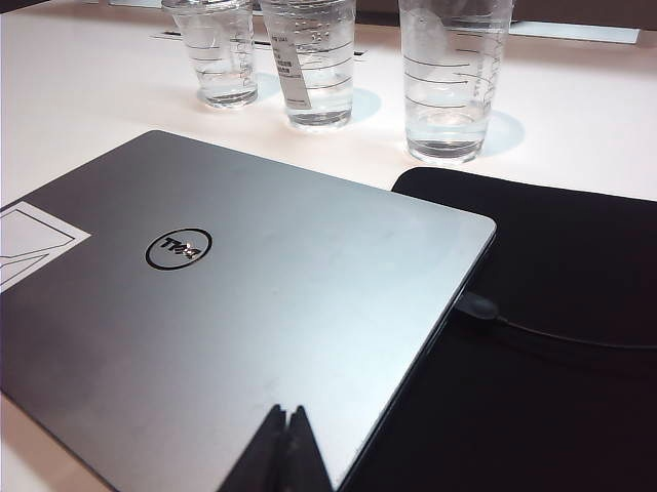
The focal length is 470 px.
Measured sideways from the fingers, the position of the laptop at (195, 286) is 3 in to the left.
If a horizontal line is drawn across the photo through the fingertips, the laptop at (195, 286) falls above it.
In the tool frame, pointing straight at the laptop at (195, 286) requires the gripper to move down.
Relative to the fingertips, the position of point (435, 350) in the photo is higher.
